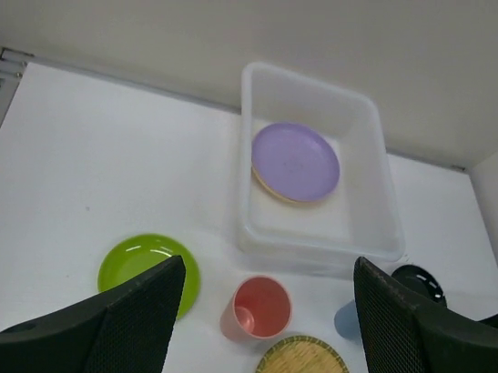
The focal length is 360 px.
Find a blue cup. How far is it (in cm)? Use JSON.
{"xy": [347, 325], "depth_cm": 63.0}
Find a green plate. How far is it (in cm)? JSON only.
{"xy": [140, 252], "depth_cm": 58.0}
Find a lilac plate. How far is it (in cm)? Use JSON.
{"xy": [296, 164], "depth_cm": 77.5}
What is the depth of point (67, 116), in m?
0.640
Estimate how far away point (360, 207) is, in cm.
76.3
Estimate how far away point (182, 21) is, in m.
0.630
